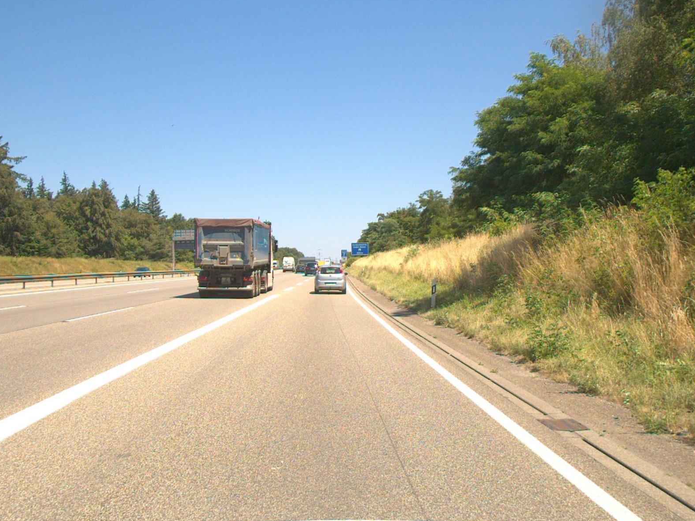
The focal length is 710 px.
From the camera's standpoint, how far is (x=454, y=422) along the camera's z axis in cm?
690

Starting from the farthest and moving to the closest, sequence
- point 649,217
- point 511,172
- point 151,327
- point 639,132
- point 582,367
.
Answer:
point 511,172
point 639,132
point 151,327
point 649,217
point 582,367

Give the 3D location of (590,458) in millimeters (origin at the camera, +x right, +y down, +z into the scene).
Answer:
(1934, 1507, 5740)

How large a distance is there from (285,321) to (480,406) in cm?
1140

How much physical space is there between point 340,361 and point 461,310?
9063mm

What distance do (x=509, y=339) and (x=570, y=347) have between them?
245cm

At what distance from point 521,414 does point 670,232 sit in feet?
22.2

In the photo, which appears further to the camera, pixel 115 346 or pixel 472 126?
pixel 472 126

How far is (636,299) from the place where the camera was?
11.8 meters

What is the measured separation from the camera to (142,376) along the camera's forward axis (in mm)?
9516

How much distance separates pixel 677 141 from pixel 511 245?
6.02 m

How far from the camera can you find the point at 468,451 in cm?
598

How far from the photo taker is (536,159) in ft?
120

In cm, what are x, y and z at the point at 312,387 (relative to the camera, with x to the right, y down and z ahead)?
(-44, 151, 892)

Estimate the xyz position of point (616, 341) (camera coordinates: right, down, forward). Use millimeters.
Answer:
(3960, 1133, 10579)

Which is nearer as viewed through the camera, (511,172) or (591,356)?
(591,356)

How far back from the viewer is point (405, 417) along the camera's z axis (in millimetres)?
7177

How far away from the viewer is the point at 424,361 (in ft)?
37.1

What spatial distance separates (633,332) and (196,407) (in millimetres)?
6562

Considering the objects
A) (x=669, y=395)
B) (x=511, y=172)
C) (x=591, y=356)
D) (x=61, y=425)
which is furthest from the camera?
(x=511, y=172)

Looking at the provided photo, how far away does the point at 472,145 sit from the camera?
46668mm

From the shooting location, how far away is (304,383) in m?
9.05

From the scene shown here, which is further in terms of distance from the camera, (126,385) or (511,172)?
(511,172)
